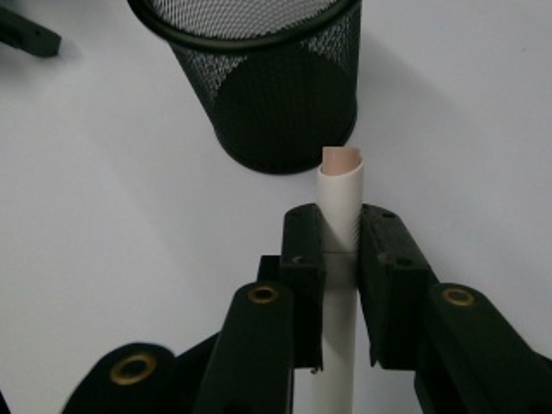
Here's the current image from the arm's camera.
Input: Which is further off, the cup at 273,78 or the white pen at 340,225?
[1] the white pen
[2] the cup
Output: 2
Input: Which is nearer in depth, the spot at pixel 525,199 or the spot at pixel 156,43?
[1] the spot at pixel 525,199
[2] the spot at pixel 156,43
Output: 1
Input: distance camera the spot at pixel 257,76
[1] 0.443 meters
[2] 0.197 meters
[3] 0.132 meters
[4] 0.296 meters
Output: 3
